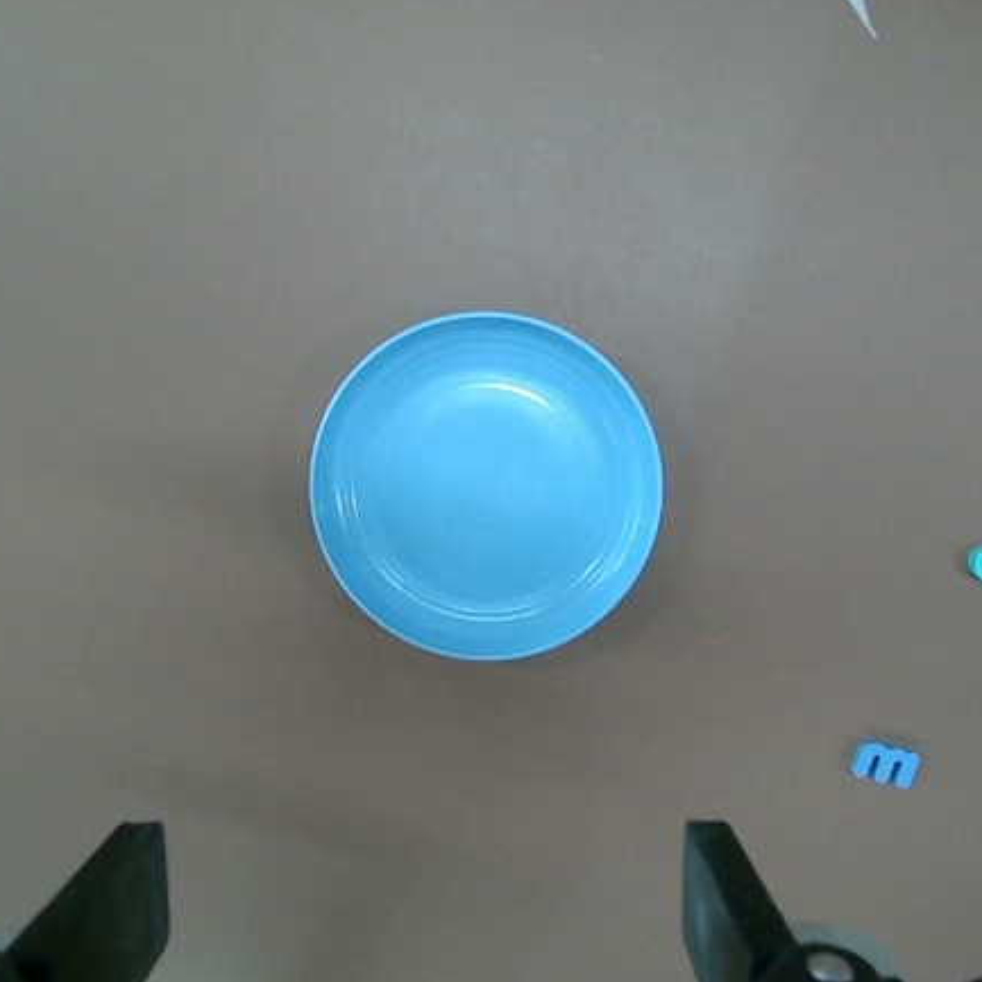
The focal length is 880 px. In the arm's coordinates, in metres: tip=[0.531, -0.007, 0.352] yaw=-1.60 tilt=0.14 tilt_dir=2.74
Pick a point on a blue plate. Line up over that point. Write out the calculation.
Blue plate: at (488, 466)
Spot straight below the gripper: (496, 484)
Offset right in the image ~ -0.004 m
Offset up in the image ~ 0.010 m
Image right, in the arm's axes = (cos(yaw), sin(yaw)) = (cos(-1.60), sin(-1.60)) = (-0.029, -1.000)
Image up, in the arm's axes = (-sin(yaw), cos(yaw)) = (1.000, -0.029)
Move = offset right * image right + offset up * image up = -0.004 * (-0.029, -1.000) + 0.010 * (1.000, -0.029) = (0.010, 0.004) m
New position = tip + move = (0.531, -0.007) + (0.010, 0.004) = (0.541, -0.003) m
Distance to move = sqrt(0.010**2 + 0.004**2) = 0.011 m
Lined up to begin with (within 0.02 m)? 0.011 < 0.02, so yes
